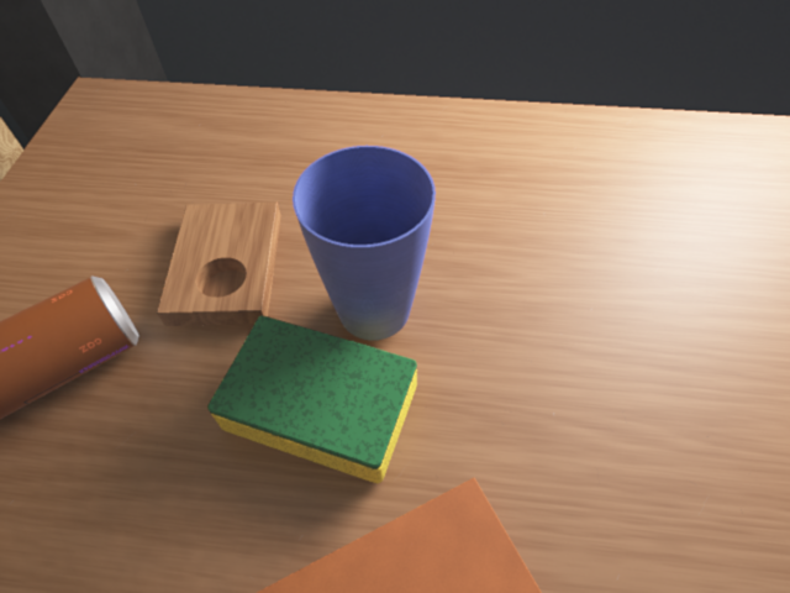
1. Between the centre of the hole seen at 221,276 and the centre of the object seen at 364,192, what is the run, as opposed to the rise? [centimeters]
About 11.1 cm
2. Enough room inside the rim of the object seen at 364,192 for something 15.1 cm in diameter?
Nope
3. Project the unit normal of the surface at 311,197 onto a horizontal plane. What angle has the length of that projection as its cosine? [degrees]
About 5 deg
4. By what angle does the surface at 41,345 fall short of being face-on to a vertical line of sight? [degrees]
About 38 deg
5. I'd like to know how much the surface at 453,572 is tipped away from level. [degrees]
About 0 deg
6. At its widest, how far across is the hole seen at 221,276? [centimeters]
About 3.6 cm
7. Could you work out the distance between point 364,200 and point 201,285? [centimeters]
About 14.3 cm
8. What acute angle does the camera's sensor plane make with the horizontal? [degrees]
About 35 deg
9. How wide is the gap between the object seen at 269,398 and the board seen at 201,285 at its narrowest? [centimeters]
About 1.5 cm
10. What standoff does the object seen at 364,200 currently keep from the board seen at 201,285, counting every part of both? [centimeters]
About 4.8 cm
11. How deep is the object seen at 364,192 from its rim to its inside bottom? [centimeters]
About 10.9 cm
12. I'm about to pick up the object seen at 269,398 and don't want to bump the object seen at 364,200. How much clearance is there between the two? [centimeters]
About 1.6 cm
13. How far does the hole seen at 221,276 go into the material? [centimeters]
About 1.5 cm
